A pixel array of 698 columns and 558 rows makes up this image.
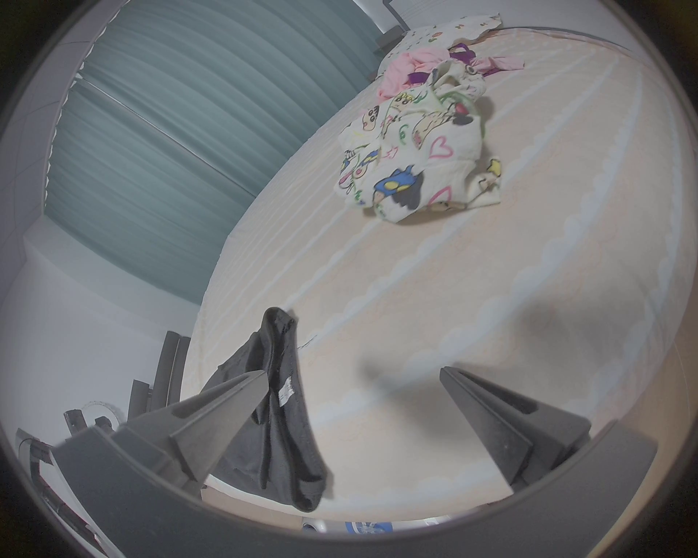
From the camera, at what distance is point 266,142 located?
1.161 metres

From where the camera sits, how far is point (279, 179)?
2.758 feet

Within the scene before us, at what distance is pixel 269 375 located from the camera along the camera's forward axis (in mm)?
191

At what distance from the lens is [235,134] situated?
1046mm

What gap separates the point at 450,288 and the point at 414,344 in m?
0.046

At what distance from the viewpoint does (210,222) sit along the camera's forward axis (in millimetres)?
1447

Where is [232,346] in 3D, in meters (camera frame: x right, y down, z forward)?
(-0.227, 0.130, 0.322)

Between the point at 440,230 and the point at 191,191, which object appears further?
the point at 191,191

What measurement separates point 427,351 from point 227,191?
179.0 cm

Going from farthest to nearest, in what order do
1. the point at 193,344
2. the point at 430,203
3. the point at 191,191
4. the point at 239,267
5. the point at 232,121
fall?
the point at 191,191 > the point at 232,121 > the point at 193,344 > the point at 239,267 > the point at 430,203

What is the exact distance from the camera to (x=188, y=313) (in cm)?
183.3

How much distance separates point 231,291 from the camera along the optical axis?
1.573ft

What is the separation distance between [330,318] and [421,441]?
0.128 metres

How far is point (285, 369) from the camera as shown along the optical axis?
0.189 meters

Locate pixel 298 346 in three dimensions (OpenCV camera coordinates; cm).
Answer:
(-5.5, 7.2, 19.6)

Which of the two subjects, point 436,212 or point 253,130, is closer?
point 436,212

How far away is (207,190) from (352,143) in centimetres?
163.3

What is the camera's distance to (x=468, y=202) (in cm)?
12.9

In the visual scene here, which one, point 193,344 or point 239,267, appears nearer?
point 239,267

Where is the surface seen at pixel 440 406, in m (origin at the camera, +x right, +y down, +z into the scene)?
(0.053, 0.073, 0.090)

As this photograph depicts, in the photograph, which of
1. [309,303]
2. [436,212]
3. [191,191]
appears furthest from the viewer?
[191,191]

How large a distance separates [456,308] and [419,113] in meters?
0.181

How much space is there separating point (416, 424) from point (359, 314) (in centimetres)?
9.6
